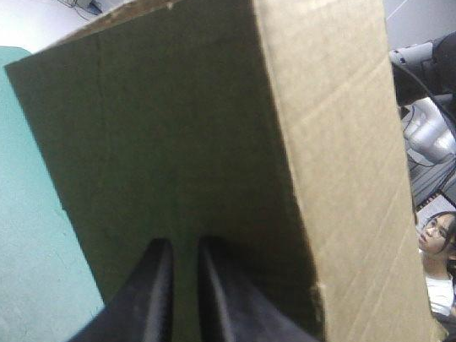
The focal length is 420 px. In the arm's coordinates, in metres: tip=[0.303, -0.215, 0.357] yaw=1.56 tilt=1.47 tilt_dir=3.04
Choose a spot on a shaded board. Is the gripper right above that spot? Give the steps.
Shaded board: pixel (169, 127)
Spot straight below the gripper: (187, 267)
Offset right in the image ≈ -0.028 m
Offset up in the image ≈ 0.010 m
Image right, in the arm's axes = (cos(yaw), sin(yaw)) = (cos(1.56), sin(1.56)) = (0.011, 1.000)
Image up, in the arm's axes = (-sin(yaw), cos(yaw)) = (-1.000, 0.011)
Move = offset right × image right + offset up × image up = -0.028 × (0.011, 1.000) + 0.010 × (-1.000, 0.011) = (-0.010, -0.028) m
New position = tip + move = (0.303, -0.215) + (-0.010, -0.028) = (0.293, -0.243) m
Length of the move = √((-0.010)² + (-0.028)²) = 0.030 m
Lined up (within 0.02 m)? 0.030 ≥ 0.02, so no
